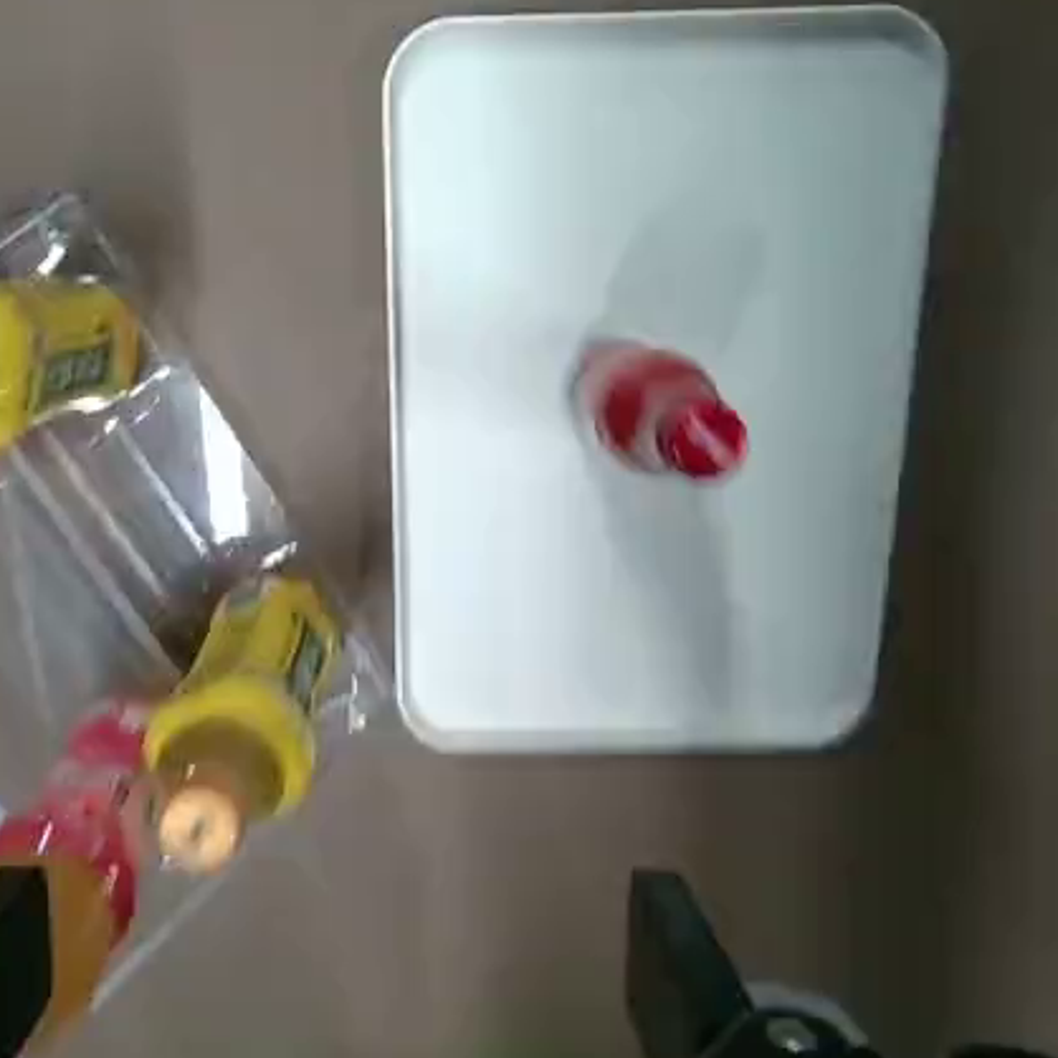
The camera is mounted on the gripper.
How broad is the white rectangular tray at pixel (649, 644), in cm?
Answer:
27.5 centimetres.
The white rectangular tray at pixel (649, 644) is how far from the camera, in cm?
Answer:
56.0 centimetres.
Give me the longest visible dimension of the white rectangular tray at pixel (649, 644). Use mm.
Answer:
393 millimetres.
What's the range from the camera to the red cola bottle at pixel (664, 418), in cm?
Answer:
36.5 centimetres.
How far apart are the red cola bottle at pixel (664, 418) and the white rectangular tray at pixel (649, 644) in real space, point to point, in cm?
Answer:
22.4 centimetres.
